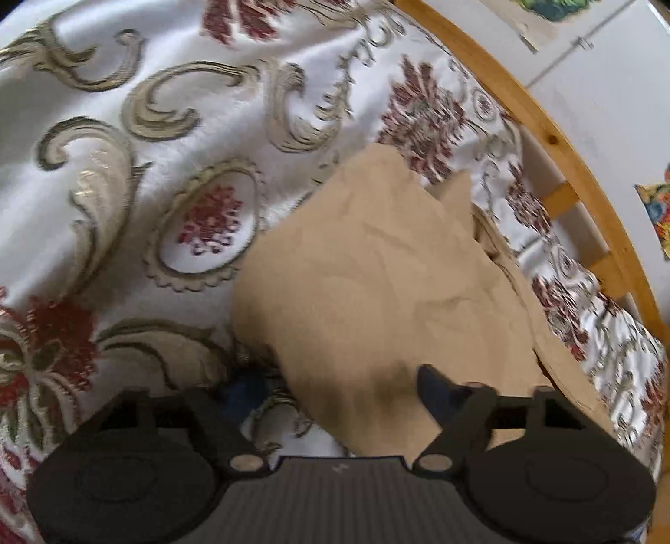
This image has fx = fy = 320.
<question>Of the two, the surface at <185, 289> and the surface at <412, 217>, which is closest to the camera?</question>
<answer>The surface at <185, 289>.</answer>
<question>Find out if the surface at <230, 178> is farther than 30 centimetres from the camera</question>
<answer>No.</answer>
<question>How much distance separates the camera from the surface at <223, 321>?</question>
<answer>About 14.2 centimetres.</answer>
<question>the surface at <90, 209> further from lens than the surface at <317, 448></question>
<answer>No.</answer>
